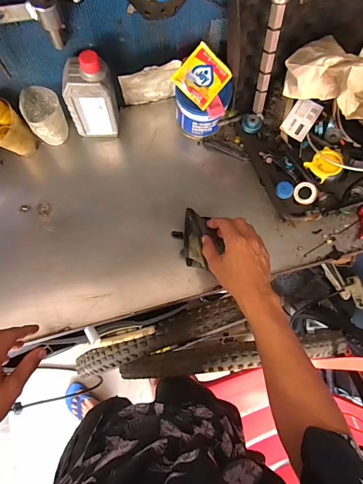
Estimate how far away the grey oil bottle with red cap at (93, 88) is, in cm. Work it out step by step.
Opposite edges: (84, 49), (102, 137)
Real size ≈ 16.2 cm
Size in pixels = √((102 − 84)² + (137 − 49)²) = 90 px
Focal length ≈ 320 px
Distance from the camera = focal length × real size ÷ size in pixels = 320 × 16.2 ÷ 90 = 57.6 cm
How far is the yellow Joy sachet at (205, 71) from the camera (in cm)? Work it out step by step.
Opposite edges: (218, 57), (185, 95)
Real size ≈ 9.0 cm
Size in pixels = √((218 − 185)² + (95 − 57)²) = 50 px
Distance from the camera = focal length × real size ÷ size in pixels = 320 × 9.0 ÷ 50 = 57.6 cm
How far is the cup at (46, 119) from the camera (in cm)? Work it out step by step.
Opposite edges: (33, 85), (55, 146)
Real size ≈ 12.3 cm
Size in pixels = √((55 − 33)² + (146 − 85)²) = 65 px
Distance from the camera = focal length × real size ÷ size in pixels = 320 × 12.3 ÷ 65 = 60.6 cm
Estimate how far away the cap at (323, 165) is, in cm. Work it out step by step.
Opposite edges: (313, 174), (340, 154)
Real size ≈ 6.1 cm
Size in pixels = √((340 − 313)² + (174 − 154)²) = 34 px
Distance from the camera = focal length × real size ÷ size in pixels = 320 × 6.1 ÷ 34 = 57.4 cm
